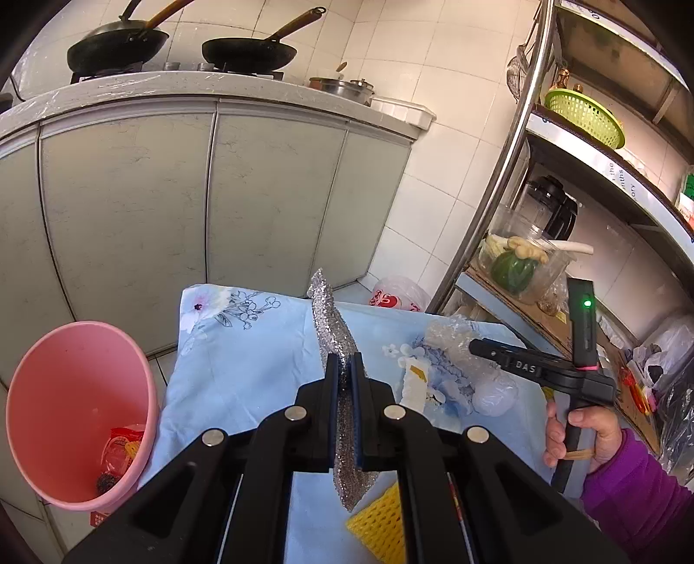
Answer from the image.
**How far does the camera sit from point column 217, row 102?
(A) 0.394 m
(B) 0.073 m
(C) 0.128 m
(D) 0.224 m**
A

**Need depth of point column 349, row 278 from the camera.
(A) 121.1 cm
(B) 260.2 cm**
A

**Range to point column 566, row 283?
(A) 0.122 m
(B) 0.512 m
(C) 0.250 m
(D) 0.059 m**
B

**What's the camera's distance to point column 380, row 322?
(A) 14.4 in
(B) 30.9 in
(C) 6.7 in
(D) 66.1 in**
A

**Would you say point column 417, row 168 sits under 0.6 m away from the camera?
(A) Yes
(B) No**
B

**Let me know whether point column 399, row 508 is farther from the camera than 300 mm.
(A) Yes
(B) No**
B

